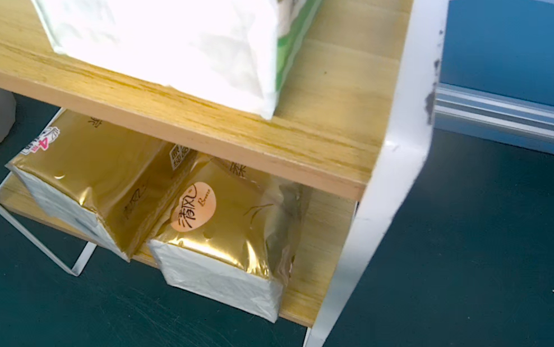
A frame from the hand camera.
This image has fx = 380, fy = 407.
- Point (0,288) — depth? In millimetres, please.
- ~420 mm
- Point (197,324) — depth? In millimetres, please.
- ~419 mm
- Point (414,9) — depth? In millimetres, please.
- ~139 mm
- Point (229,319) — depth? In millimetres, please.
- ~424 mm
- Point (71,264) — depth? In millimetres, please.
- ~444 mm
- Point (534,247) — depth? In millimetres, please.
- ~501 mm
